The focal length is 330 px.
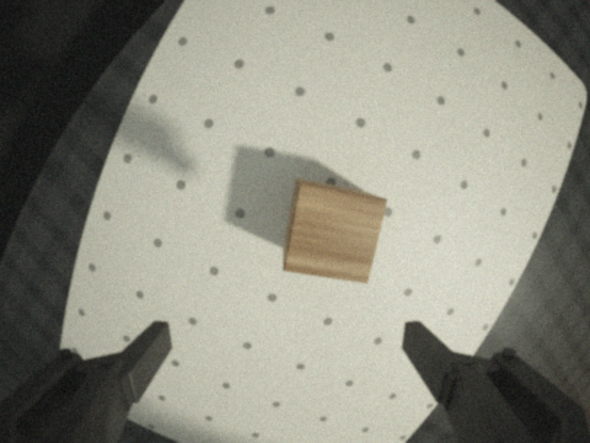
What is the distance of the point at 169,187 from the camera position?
221 mm

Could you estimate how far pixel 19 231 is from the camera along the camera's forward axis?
22.1 centimetres

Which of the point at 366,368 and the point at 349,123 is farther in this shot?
the point at 366,368

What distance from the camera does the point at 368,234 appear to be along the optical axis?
180mm

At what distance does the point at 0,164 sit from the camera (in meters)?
0.48

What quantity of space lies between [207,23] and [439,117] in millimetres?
182

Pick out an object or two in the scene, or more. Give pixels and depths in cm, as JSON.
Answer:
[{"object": "block", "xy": [332, 231], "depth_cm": 17.9}]

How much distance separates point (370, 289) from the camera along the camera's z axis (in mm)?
240

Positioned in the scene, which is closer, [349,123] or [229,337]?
[349,123]

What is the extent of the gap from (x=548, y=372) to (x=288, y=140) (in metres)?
0.38

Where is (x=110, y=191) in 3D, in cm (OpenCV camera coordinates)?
(-13.9, -2.3, 21.9)

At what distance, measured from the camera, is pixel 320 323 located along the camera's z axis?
0.798ft

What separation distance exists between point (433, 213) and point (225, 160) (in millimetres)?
156

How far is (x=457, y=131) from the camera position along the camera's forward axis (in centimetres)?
22.1

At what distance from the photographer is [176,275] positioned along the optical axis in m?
0.23

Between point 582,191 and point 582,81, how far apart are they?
11.0 cm

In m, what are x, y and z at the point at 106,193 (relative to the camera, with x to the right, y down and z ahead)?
(-0.142, -0.021, 0.219)
